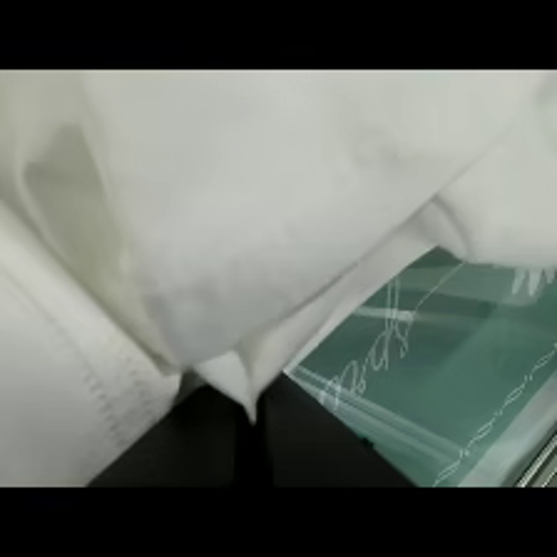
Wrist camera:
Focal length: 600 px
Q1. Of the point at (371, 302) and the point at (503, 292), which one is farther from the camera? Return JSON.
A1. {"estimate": "point at (503, 292)"}

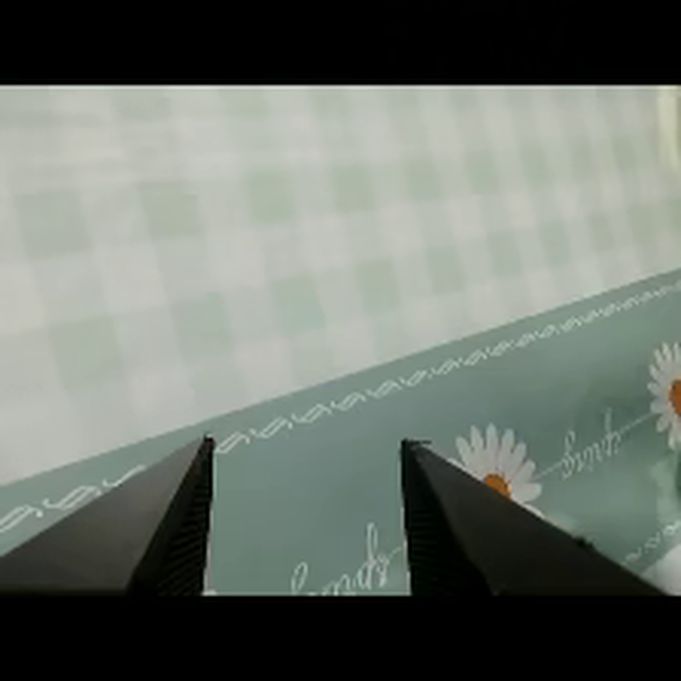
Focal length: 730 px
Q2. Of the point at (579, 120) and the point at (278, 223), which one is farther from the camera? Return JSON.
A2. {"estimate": "point at (579, 120)"}

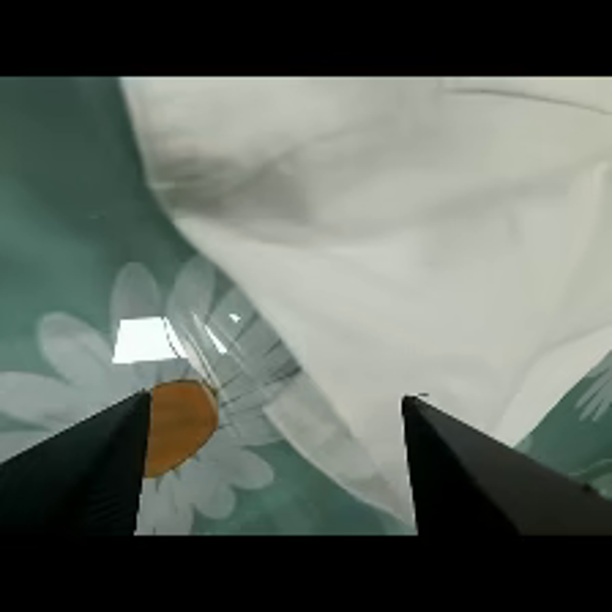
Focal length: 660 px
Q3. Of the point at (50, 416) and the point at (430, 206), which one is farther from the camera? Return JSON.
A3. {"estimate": "point at (430, 206)"}

